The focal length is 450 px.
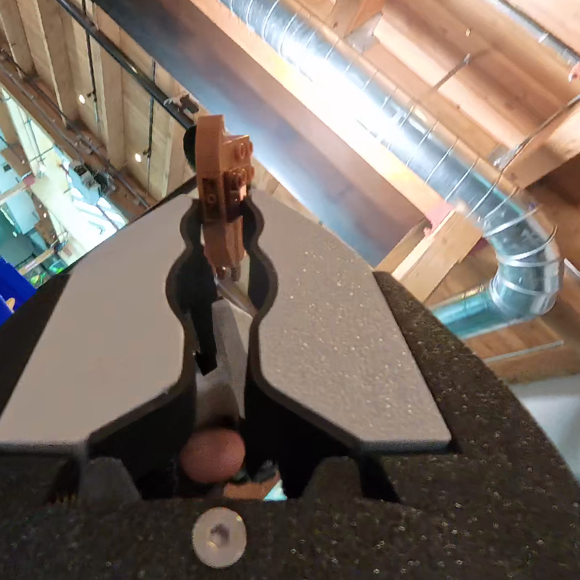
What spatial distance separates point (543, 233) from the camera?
82.31 inches

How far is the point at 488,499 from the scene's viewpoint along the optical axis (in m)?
0.065

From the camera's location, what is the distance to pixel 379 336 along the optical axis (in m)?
0.085

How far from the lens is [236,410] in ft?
0.629

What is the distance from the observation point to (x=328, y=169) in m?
2.616

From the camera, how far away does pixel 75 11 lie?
3.803 metres

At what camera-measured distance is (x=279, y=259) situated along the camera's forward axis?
99 millimetres

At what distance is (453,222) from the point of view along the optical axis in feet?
8.066
